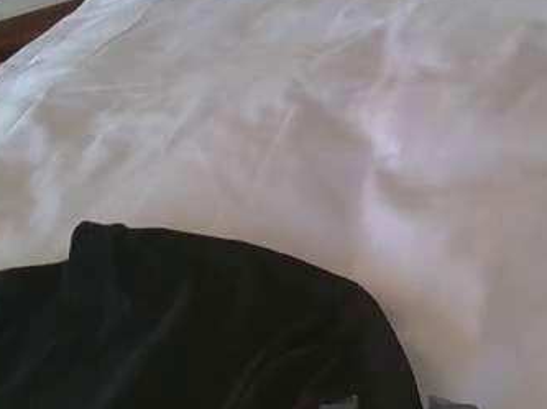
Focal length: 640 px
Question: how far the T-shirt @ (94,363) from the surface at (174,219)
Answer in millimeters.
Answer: Looks like 129 millimeters.

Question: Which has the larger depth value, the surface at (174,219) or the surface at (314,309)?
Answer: I think the surface at (174,219).

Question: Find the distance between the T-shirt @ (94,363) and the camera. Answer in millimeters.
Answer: Roughly 326 millimeters from the viewpoint.

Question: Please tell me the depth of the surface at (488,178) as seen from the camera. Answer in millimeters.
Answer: It's roughly 351 millimeters from the lens.

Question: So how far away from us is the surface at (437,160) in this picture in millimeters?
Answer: Around 383 millimeters.

